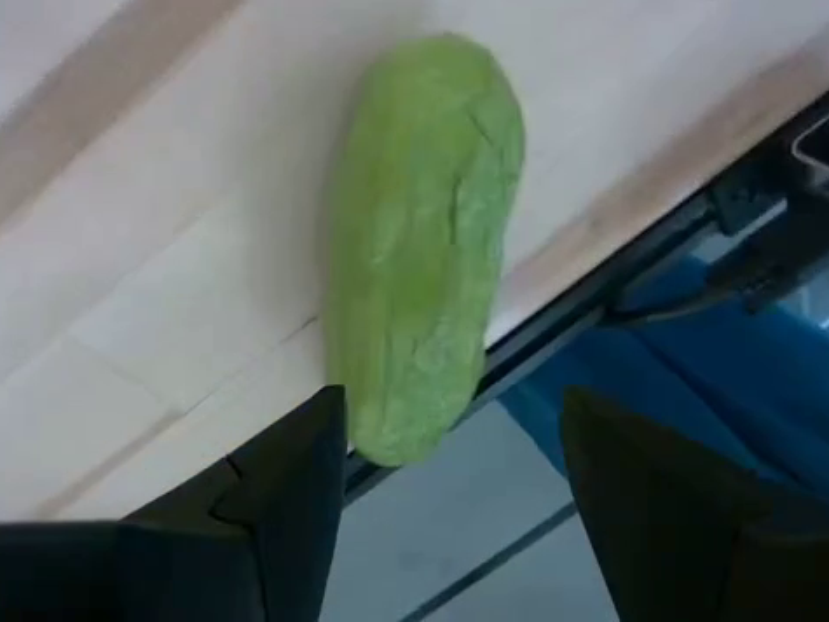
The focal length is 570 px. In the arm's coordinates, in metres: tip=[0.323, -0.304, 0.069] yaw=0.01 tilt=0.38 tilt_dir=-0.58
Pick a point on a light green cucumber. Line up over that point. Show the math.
Light green cucumber: at (423, 255)
Going straight down, the gripper lands at: (395, 315)
Error right in the picture ≈ 0.006 m
Error up in the picture ≈ 0.016 m
Picture right, in the arm's axes = (cos(yaw), sin(yaw)) = (cos(0.01), sin(0.01)) = (1.000, 0.010)
Picture up, in the arm's axes = (-sin(yaw), cos(yaw)) = (-0.010, 1.000)
Move = error right · picture right + error up · picture up = 0.006 · (1.000, 0.010) + 0.016 · (-0.010, 1.000) = (0.006, 0.016) m
Goal = tip + move = (0.323, -0.304) + (0.006, 0.016) = (0.329, -0.288) m
Distance to move = √(0.006² + 0.016²) = 0.017 m
Already lined up (within 0.02 m)? 0.017 < 0.02, so yes
